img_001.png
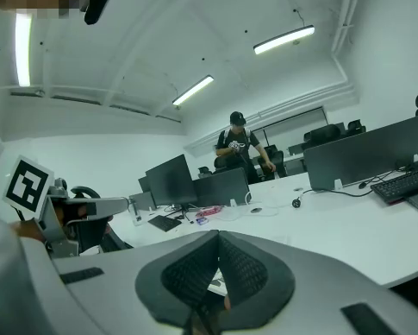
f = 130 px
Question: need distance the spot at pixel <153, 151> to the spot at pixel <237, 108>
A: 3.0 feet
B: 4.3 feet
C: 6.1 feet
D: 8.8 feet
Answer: D

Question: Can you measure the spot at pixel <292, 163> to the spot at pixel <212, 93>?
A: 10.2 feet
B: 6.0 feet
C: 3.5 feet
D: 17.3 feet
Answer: A

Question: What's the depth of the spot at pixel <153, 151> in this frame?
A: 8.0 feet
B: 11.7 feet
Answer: B

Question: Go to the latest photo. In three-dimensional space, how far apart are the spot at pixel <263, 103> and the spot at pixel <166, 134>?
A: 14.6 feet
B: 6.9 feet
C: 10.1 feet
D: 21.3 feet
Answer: C

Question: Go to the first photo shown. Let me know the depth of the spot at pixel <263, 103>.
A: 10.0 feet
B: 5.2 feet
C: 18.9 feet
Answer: A

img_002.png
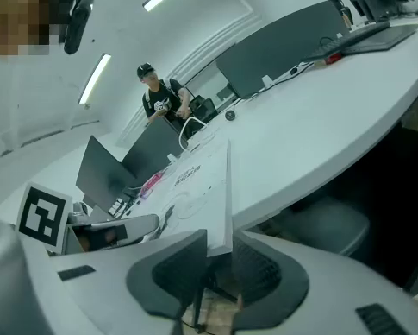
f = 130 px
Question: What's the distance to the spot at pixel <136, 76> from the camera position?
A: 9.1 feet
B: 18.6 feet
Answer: A

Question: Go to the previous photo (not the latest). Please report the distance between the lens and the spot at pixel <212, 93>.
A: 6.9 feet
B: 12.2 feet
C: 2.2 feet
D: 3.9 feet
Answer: B

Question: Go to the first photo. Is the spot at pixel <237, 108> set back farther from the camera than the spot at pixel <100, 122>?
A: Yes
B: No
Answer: A

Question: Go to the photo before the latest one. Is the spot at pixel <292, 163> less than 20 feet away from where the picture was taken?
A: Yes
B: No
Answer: A

